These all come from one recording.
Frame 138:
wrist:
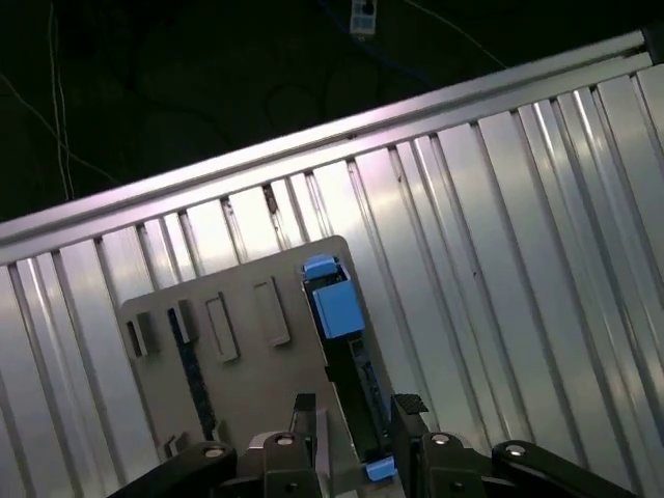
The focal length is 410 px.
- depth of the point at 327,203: 0.374 metres
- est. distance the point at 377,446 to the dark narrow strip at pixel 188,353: 0.195 metres
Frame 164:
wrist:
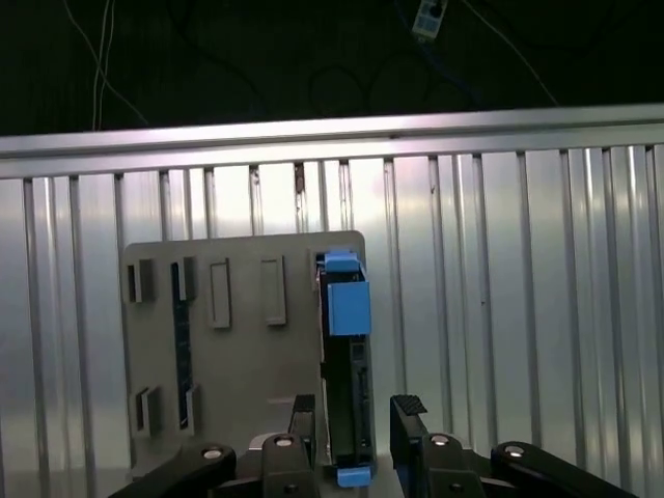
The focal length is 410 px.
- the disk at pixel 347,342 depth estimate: 0.209 metres
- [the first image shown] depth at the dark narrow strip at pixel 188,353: 0.344 metres
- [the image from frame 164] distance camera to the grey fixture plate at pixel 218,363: 0.354 metres
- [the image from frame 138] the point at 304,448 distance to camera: 0.111 metres
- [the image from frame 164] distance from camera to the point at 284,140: 0.369 metres
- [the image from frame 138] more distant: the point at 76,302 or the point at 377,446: the point at 76,302
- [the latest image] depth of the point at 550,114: 0.366 metres
